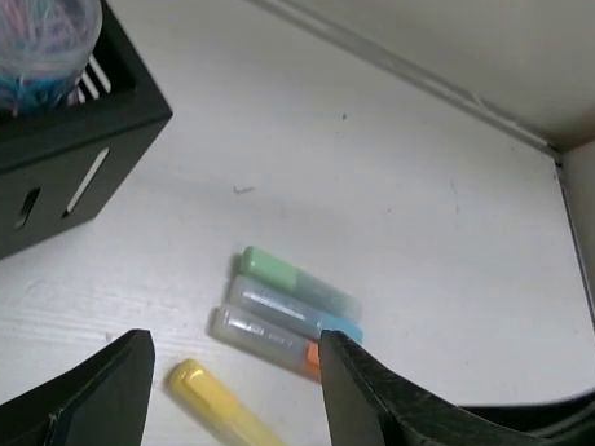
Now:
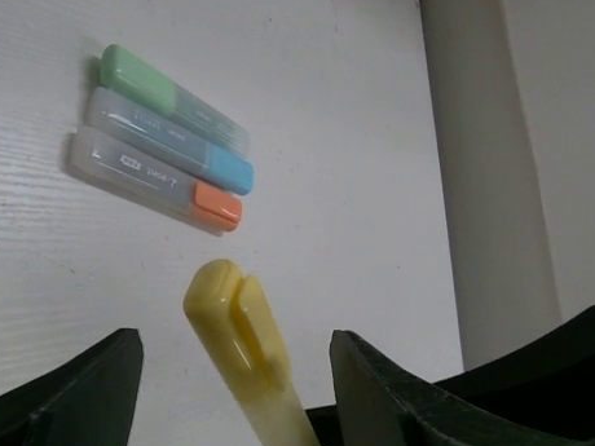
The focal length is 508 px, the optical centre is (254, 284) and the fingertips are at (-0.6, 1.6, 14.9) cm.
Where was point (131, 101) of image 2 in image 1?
[260, 284]
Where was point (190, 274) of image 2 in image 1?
[300, 417]
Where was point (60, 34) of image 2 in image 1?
[216, 241]
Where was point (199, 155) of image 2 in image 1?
[313, 322]
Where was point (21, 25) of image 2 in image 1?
[191, 238]
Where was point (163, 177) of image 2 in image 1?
[282, 340]
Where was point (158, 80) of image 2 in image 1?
[283, 268]
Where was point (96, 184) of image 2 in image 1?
[231, 344]
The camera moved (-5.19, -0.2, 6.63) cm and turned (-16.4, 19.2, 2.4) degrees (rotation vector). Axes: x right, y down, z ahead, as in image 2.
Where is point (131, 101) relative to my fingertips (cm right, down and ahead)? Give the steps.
In image 1: (260, 284)
Lens distortion: small
Corrected for the turn = (260, 284) rotated by (16.4, -19.2, -2.4) degrees = (76, 132)
Shift in x = 76 - 131 = -55 px
Pixels from centre = 76 - 254 = -178 px
Depth = (focal length * move right - pixels from centre * move ahead) / shift = (508 * (-5.19) - (-178) * 6.63) / (-55) = (-2636.52 - (-1180.14)) / (-55) = -1456.38 / (-55) = 26.5 cm
Right of the camera = (x - centre x) * depth / focal length = (131 - 254) * 26.5 / 508 = -6.4 cm
Down from the camera = (y - centre y) * depth / focal length = (101 - 284) * 26.5 / 508 = -9.5 cm
From the fingertips = (right, down, depth) - fingertips = (-6.4, -9.5, 26.5) - (-0.6, 1.6, 14.9) = (-5.8, -11.1, 11.6) cm
Between the fingers? no
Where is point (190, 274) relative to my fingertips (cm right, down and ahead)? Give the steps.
In image 1: (300, 417)
Lens distortion: small
Corrected for the turn = (300, 417) rotated by (16.4, -19.2, -2.4) degrees = (130, 270)
Shift in x = 130 - 190 = -60 px
Pixels from centre = 130 - 254 = -124 px
Depth = (focal length * move right - pixels from centre * move ahead) / shift = (508 * (-5.19) - (-124) * 6.63) / (-60) = (-2636.52 - (-822.12)) / (-60) = -1814.4 / (-60) = 30.2 cm
Right of the camera = (x - centre x) * depth / focal length = (190 - 254) * 30.2 / 508 = -3.8 cm
Down from the camera = (y - centre y) * depth / focal length = (274 - 284) * 30.2 / 508 = -0.6 cm
From the fingertips = (right, down, depth) - fingertips = (-3.8, -0.6, 30.2) - (-0.6, 1.6, 14.9) = (-3.2, -2.2, 15.3) cm
Between the fingers? no
